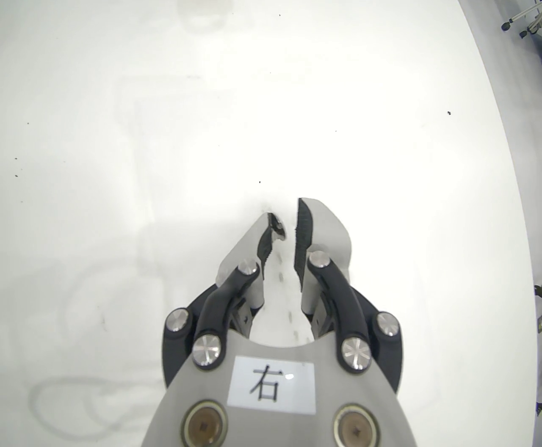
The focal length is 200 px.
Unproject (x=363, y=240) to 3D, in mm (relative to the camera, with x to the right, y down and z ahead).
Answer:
(70, 23, 157)

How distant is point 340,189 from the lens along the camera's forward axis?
15.7 centimetres

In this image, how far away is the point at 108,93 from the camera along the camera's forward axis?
13.1cm

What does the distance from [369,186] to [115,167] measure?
0.602ft

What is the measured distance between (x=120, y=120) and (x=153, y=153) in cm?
3.3

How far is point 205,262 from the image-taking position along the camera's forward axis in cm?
13.3

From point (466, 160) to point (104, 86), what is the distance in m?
0.312

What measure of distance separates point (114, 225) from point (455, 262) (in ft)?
0.900

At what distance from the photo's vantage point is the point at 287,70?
0.157 m

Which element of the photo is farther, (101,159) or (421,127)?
(421,127)

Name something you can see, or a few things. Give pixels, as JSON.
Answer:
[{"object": "key", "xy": [278, 228]}]

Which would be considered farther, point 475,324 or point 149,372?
point 475,324

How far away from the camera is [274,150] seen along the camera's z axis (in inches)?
5.86

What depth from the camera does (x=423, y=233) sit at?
170 mm

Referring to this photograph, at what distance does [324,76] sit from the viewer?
16.3 centimetres

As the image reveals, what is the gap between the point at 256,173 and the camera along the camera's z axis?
0.145 metres

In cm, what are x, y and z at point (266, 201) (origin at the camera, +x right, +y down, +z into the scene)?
(-0.4, -0.6, 14.4)
